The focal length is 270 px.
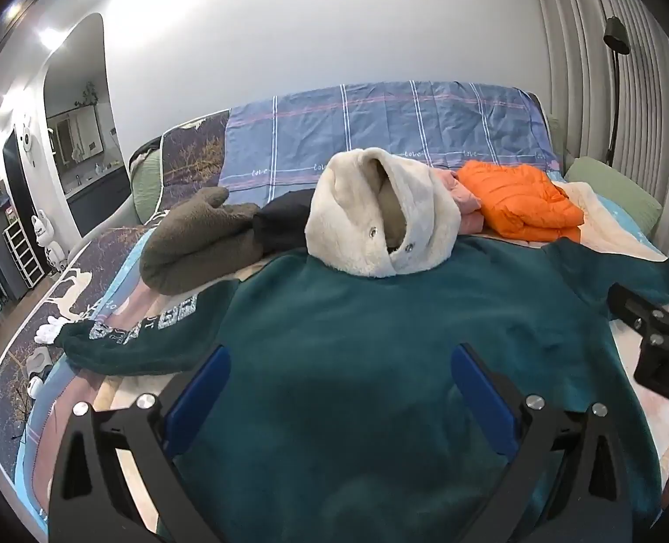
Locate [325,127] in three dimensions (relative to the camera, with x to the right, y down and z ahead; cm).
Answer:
(-4.0, -60.3, 101.3)

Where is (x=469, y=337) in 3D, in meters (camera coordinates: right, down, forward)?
(0.143, 0.071, 0.255)

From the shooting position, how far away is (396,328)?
0.941 feet

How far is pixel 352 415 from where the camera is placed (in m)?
0.212

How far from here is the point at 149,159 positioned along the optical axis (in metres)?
1.121

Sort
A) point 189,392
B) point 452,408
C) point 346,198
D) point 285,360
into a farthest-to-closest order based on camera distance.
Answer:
1. point 346,198
2. point 285,360
3. point 452,408
4. point 189,392

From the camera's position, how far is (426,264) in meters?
0.371

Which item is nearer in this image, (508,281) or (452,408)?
(452,408)

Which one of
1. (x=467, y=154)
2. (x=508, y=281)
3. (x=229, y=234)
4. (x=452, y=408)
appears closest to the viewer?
(x=452, y=408)

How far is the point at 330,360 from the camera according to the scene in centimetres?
26.2

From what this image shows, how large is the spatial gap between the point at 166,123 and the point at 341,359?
1.641m

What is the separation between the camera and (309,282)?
14.97 inches

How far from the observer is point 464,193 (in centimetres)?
43.8

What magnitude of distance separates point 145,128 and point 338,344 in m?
1.770

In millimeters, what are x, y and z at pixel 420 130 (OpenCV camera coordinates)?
(356, -584, 968)

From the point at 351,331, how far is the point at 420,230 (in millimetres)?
174

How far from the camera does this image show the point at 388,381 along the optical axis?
23.3 cm

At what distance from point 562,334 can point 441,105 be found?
1103 mm

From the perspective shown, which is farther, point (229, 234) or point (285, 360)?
point (229, 234)

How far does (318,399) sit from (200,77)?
157.4 cm

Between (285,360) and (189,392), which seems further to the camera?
(285,360)

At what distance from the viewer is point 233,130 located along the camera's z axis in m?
1.049

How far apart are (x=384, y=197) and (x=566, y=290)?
302mm
